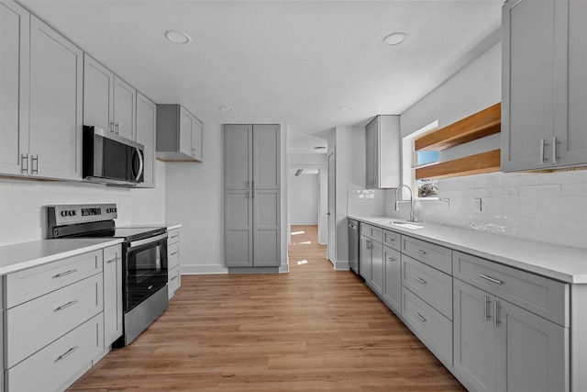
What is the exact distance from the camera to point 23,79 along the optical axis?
182 cm

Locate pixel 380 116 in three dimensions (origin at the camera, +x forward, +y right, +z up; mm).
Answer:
(4285, 1271, 1170)

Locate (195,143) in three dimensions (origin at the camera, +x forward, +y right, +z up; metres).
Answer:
(4.34, -1.45, 0.78)

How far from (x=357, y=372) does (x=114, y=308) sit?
1.90 meters

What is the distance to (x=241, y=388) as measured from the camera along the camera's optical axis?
1.89 metres

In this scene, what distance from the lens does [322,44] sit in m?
2.29

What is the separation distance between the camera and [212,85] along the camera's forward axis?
315 cm

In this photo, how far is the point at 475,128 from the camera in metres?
2.37

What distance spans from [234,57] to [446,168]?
2182 mm

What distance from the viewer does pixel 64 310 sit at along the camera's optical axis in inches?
70.1

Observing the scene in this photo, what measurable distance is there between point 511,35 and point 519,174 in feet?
3.18

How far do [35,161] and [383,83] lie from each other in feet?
9.97

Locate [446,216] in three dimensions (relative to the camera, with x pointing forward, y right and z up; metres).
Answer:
(3.12, 1.63, -0.22)

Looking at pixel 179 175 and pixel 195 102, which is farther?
pixel 179 175

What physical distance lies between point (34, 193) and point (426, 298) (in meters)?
3.15

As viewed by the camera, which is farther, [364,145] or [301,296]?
[364,145]

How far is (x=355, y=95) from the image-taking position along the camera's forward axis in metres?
3.41

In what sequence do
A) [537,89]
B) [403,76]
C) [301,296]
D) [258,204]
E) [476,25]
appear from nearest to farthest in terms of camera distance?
[537,89] < [476,25] < [403,76] < [301,296] < [258,204]

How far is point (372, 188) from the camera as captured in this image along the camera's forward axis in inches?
189

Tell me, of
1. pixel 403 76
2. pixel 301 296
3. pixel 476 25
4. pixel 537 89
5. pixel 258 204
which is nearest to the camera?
pixel 537 89

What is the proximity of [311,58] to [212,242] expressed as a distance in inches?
130

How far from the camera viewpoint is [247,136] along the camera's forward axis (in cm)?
473
